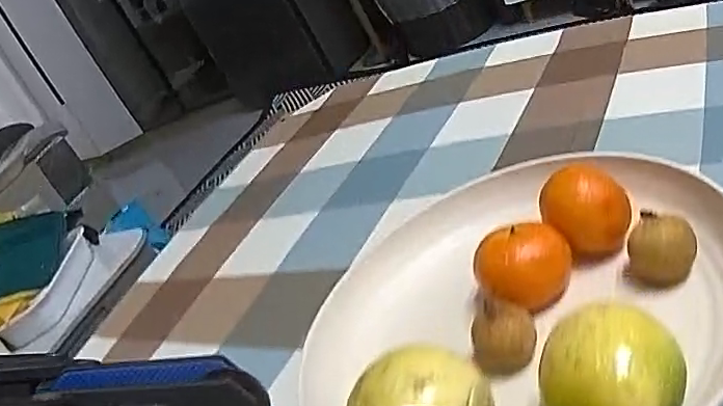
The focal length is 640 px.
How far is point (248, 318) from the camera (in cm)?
38.2
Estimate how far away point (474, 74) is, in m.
0.53
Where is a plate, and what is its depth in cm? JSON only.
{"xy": [411, 287], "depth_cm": 32.0}
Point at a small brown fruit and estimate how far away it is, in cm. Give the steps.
Pixel: (665, 240)
Edge pixels: (658, 286), (667, 214)
Apparent size = √((667 − 658)² + (286 − 214)²) = 73 px
True size ≈ 2.9 cm
Distance = focal length × true size / apparent size = 640 × 2.9 / 73 = 25.4 cm
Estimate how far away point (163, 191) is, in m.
2.31
